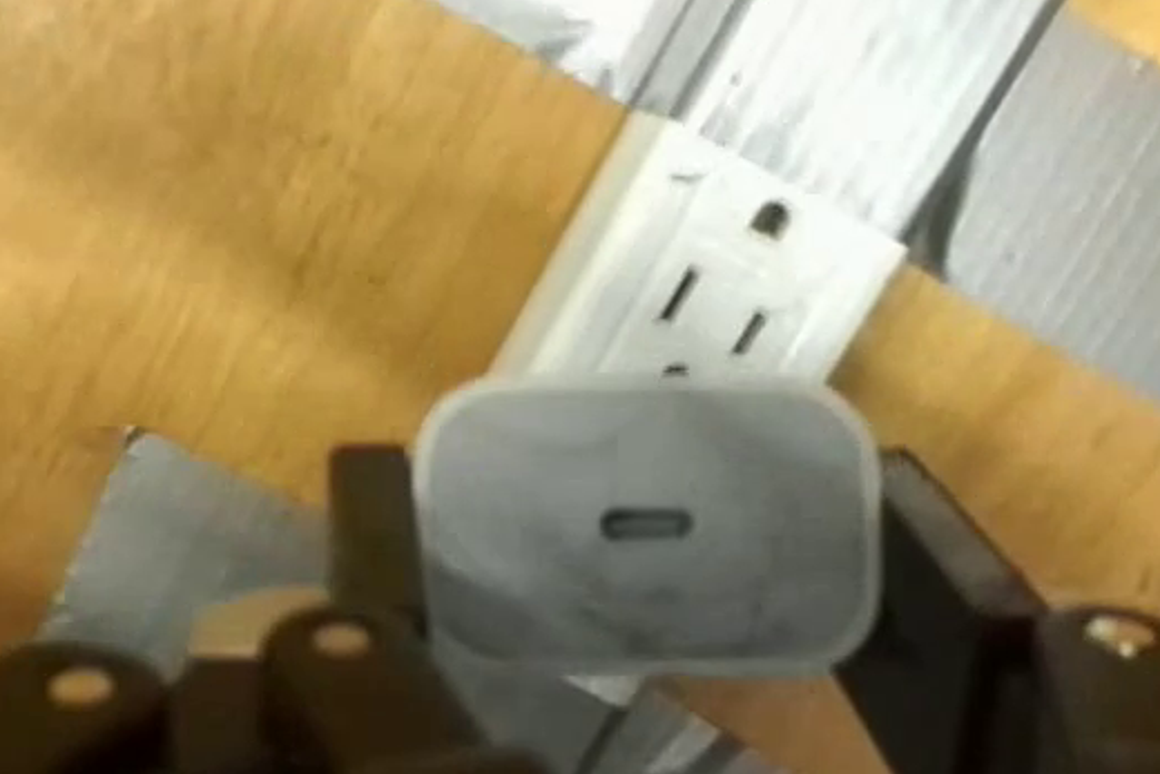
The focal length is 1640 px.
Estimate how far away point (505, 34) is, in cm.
26.4
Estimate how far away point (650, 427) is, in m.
0.153
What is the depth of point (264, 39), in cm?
26.2
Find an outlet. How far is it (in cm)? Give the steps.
Location: (714, 275)
Opposite edges: (564, 235), (827, 374)
Size in pixels = sqrt((827 - 564)^2 + (374 - 235)^2) = 297 px
Physical size ≈ 4.6 cm
Distance from the camera = focal length * physical size / size in pixels = 1640 * 4.6 / 297 = 25.4 cm
